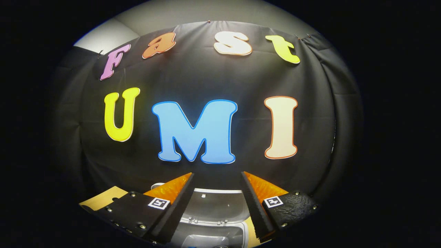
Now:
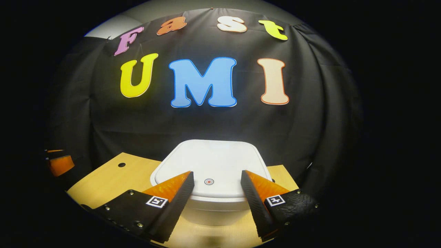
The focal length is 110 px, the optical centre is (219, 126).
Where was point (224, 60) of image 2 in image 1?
[222, 105]
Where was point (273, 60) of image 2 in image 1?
[283, 98]
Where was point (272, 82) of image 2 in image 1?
[280, 131]
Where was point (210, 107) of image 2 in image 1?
[204, 164]
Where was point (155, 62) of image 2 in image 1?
[137, 100]
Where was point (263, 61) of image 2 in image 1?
[271, 101]
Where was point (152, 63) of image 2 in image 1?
[133, 102]
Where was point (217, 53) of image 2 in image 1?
[212, 90]
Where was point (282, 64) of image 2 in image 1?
[295, 103]
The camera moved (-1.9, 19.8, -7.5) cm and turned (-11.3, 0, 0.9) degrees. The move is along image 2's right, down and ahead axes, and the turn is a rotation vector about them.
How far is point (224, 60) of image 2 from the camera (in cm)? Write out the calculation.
Match in image 1: (222, 105)
Lens distortion: too large to triangulate
Estimated depth ≈ 45.7 cm
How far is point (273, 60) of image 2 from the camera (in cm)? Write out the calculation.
Match in image 1: (283, 98)
Lens distortion: too large to triangulate
Estimated depth ≈ 44.7 cm
